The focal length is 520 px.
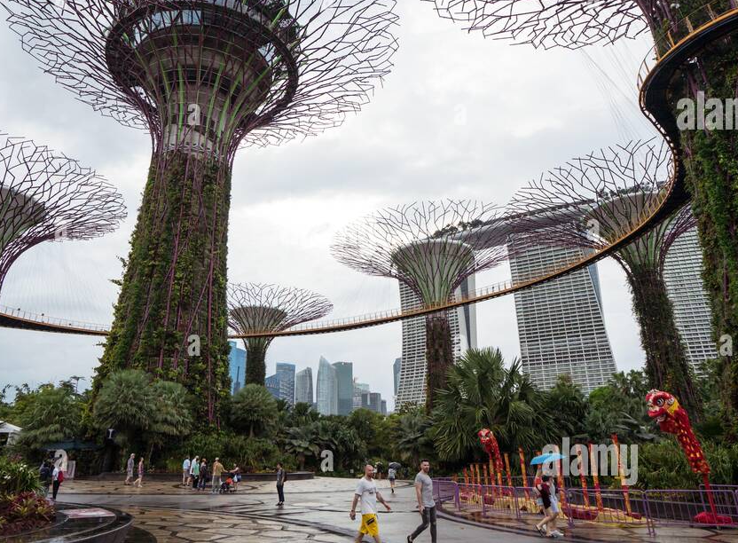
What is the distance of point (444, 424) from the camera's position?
835 inches

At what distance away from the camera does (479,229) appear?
34.4 meters

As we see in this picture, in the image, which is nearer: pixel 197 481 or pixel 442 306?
pixel 197 481

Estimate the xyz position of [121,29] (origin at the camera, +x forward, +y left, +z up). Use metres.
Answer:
(19.98, 9.78, 9.52)

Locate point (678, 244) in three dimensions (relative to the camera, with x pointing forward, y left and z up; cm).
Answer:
(6279, -3487, 304)

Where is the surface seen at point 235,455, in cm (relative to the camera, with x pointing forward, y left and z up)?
(2446, 641, -876)

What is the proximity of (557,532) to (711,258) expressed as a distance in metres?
9.39

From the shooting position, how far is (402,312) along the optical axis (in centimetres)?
3937

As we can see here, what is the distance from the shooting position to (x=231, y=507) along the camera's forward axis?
13.0 meters

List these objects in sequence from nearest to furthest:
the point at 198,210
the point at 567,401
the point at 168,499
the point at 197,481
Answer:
the point at 168,499, the point at 197,481, the point at 567,401, the point at 198,210

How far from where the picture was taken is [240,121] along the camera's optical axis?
2773cm

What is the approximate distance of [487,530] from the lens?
33.4 ft

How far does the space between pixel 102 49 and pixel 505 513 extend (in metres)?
20.9

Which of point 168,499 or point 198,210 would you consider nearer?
point 168,499

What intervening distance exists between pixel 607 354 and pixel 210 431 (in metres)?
69.7

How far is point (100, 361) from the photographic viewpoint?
84.2 feet

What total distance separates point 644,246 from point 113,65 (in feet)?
93.1

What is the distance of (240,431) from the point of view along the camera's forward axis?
26.9 m

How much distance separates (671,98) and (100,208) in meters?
30.3

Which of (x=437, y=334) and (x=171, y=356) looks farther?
(x=437, y=334)

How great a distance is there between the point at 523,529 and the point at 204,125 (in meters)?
25.3

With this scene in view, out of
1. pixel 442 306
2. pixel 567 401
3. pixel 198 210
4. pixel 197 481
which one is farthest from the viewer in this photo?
pixel 442 306

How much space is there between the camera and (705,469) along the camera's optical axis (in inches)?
402
